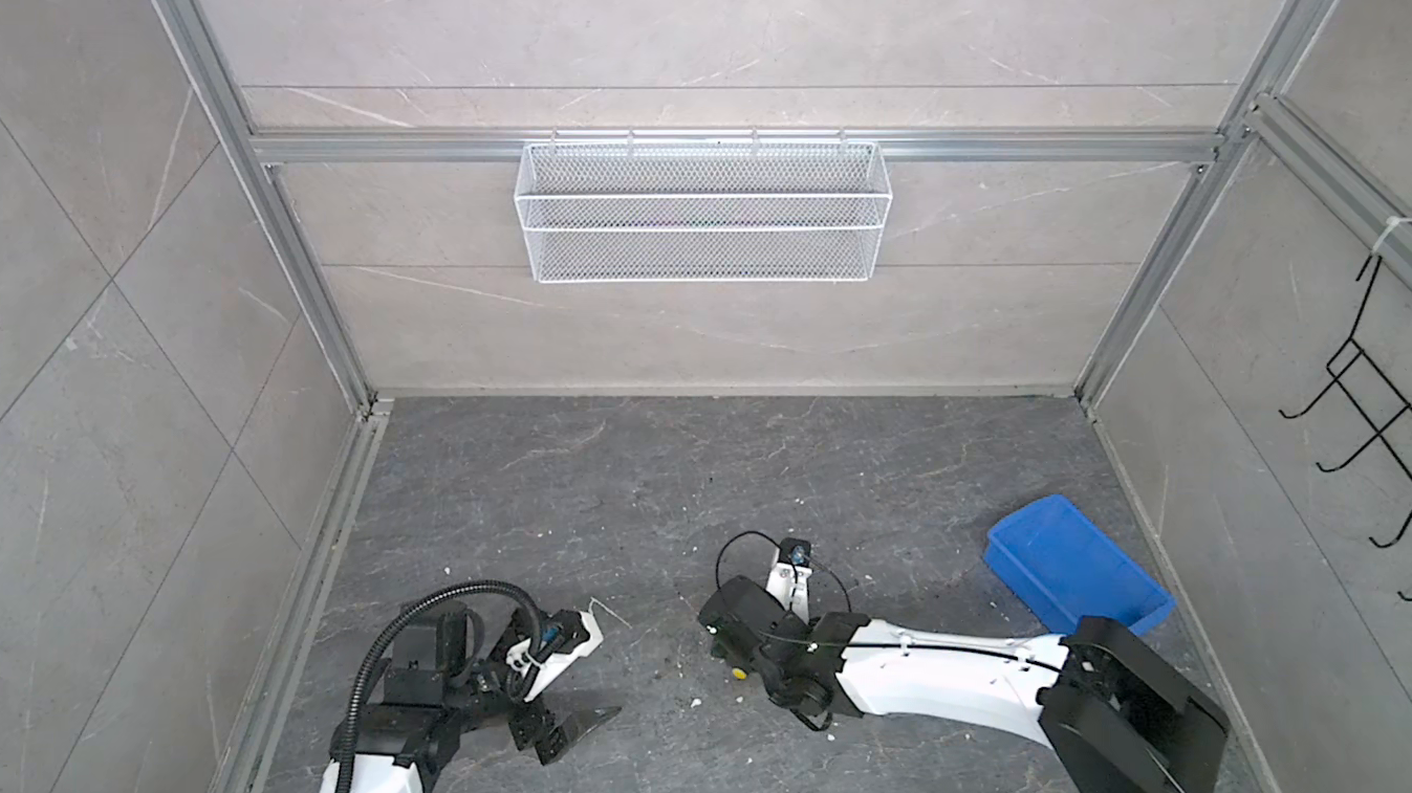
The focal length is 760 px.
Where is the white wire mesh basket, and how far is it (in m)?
(579, 224), 0.959 m
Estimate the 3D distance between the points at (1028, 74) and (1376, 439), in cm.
53.3
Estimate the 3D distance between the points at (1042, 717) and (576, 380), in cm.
93.1
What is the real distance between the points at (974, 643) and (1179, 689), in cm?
12.7
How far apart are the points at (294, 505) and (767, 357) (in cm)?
73.6
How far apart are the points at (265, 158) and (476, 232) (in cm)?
25.8
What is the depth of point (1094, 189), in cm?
101.0
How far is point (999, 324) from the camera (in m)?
1.179
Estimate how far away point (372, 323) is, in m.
1.168
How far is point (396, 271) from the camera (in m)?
1.098
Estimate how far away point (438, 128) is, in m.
0.926
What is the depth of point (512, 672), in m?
0.691
